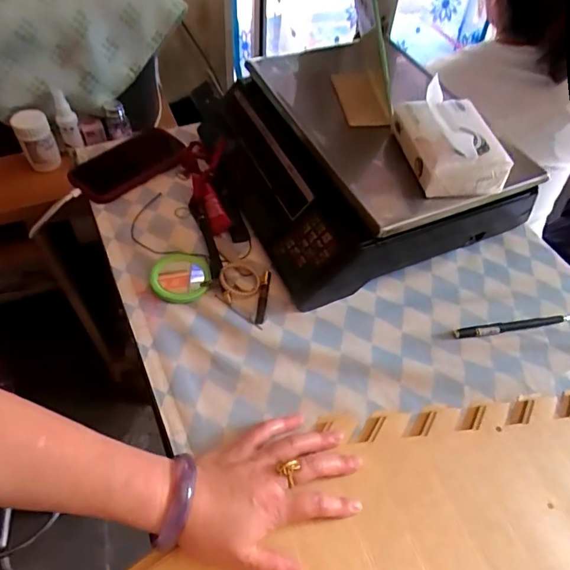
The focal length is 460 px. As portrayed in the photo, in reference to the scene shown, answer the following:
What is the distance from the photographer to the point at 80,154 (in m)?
0.69

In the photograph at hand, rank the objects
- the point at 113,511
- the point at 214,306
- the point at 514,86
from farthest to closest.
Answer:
the point at 514,86 > the point at 214,306 > the point at 113,511

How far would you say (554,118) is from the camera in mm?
810

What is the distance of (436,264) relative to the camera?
57.3cm

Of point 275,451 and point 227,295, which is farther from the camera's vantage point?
point 227,295

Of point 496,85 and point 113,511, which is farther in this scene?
point 496,85

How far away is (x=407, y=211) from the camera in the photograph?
49.5 centimetres

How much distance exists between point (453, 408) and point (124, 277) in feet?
1.27

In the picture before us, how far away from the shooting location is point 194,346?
48.3 centimetres

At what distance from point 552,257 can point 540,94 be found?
36.7 centimetres

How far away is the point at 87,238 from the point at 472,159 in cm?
82.6

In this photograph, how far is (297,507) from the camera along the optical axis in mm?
368

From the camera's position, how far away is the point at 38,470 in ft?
1.03

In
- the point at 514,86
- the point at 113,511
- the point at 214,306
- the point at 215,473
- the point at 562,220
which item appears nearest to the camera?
the point at 113,511

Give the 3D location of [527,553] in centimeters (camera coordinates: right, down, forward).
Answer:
(19.8, 21.9, 37.8)

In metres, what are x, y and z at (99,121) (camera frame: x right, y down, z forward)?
(-0.356, -0.313, 0.889)

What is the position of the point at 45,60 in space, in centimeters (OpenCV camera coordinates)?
(-41.3, -38.7, 79.9)

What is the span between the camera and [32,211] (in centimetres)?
81.5

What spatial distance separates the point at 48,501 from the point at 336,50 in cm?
64.9

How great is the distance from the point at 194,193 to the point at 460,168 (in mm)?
333

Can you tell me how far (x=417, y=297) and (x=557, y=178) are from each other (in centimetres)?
52.0

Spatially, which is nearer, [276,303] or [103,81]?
[276,303]

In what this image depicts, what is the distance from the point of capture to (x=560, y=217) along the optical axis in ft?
3.81
